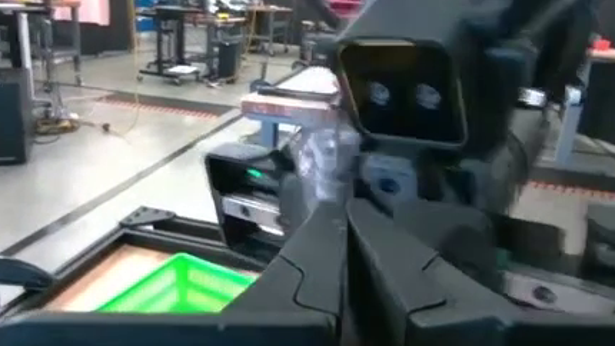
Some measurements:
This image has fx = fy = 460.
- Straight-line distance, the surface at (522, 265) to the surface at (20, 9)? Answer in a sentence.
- In the real scene, the surface at (522, 265) and the surface at (20, 9) are separated by 443.1 cm, point to point.
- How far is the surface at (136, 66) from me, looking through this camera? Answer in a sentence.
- Seen from the camera, the surface at (136, 66) lies at a depth of 569.1 cm.
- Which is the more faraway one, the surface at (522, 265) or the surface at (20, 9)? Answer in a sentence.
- Of the surface at (522, 265) and the surface at (20, 9), the more remote from the camera is the surface at (20, 9).
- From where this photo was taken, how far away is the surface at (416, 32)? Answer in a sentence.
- From the viewpoint of this photo, the surface at (416, 32) is 14.1 cm away.
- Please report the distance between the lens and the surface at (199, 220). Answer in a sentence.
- Along the camera's viewing axis, the surface at (199, 220) is 69.2 cm out.
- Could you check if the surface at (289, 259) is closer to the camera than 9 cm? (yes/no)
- Yes.
